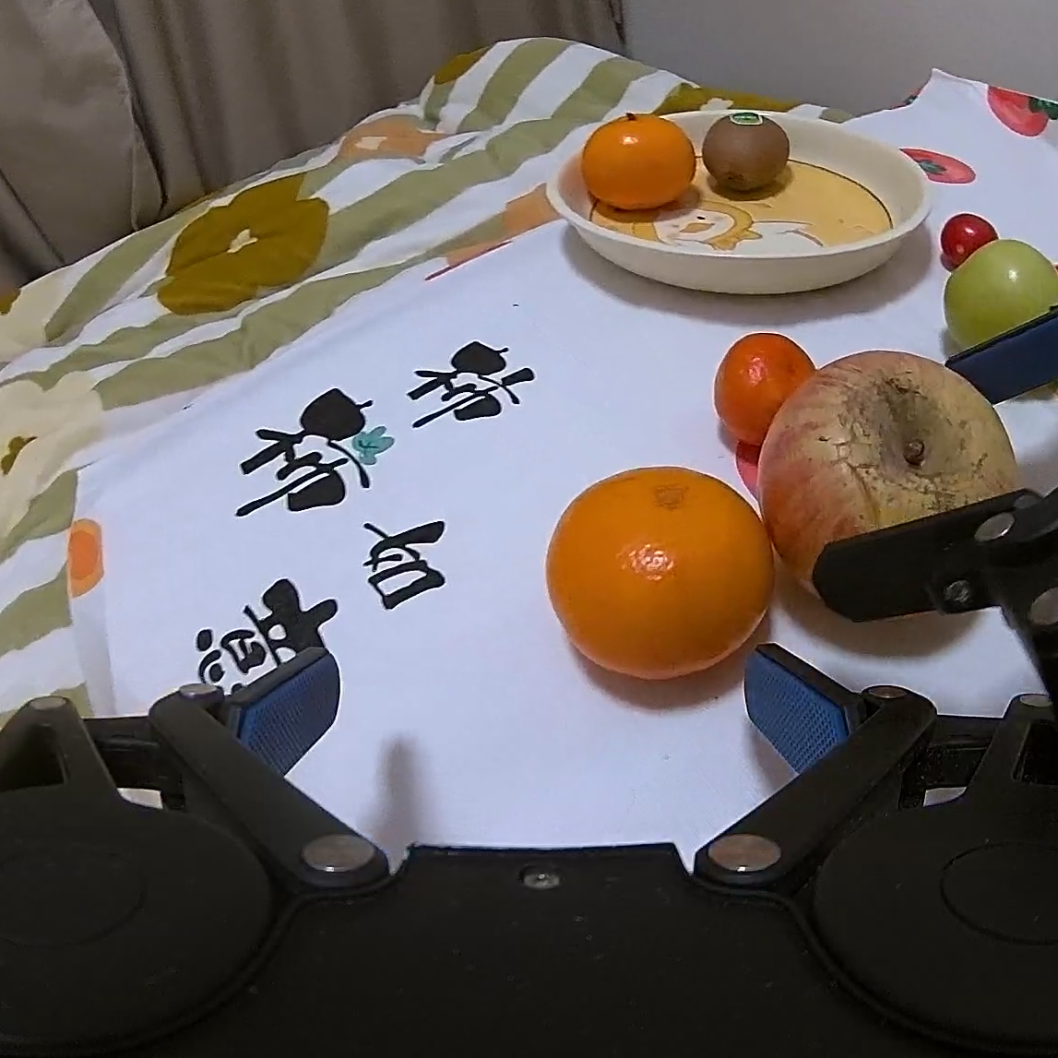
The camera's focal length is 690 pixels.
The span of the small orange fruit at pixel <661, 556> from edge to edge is 5.5 centimetres.
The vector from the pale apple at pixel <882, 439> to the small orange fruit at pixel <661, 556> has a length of 5.9 centimetres.
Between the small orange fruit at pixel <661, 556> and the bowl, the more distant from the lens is the bowl.
